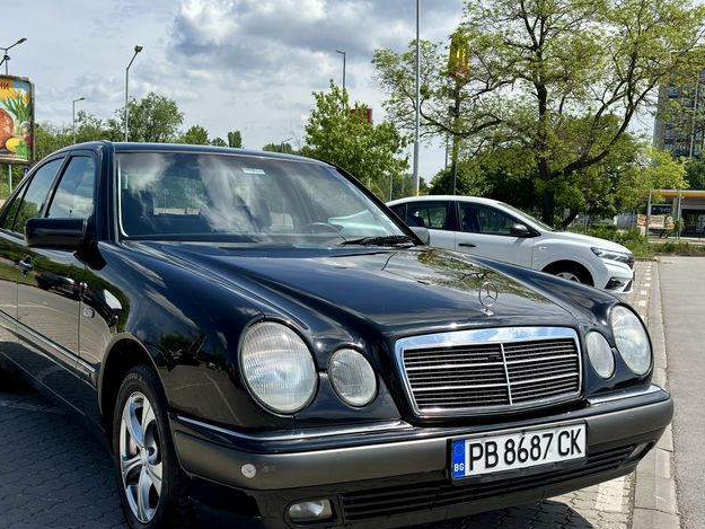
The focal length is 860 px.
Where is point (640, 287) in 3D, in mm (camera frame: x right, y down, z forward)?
(5715, 456, 17084)

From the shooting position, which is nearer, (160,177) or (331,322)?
(331,322)

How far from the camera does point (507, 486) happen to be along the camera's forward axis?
2.93m

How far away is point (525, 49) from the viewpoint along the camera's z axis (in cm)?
3095

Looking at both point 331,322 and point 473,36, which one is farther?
point 473,36

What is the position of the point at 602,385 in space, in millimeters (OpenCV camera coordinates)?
(976, 471, 3326)

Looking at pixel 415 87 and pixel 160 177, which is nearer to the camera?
pixel 160 177

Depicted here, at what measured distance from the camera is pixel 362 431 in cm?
268

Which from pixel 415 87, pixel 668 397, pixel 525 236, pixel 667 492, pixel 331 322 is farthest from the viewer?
pixel 415 87

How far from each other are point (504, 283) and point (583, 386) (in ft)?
1.99

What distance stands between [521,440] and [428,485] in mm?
386

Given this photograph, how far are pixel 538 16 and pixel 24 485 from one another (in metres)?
29.5

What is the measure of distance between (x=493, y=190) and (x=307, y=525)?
230 ft

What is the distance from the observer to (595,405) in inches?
127

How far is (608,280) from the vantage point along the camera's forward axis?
1171 cm

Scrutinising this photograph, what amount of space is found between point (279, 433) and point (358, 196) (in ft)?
7.96

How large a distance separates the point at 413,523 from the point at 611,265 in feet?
31.6

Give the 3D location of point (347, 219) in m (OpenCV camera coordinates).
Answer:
(-0.02, -0.23, 4.51)

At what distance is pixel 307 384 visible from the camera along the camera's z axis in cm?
270

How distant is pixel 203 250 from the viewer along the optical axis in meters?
3.59

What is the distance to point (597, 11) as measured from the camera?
2983 centimetres

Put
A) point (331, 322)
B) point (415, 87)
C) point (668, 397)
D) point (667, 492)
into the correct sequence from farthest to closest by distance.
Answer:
point (415, 87) → point (667, 492) → point (668, 397) → point (331, 322)

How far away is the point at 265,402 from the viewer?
264 centimetres
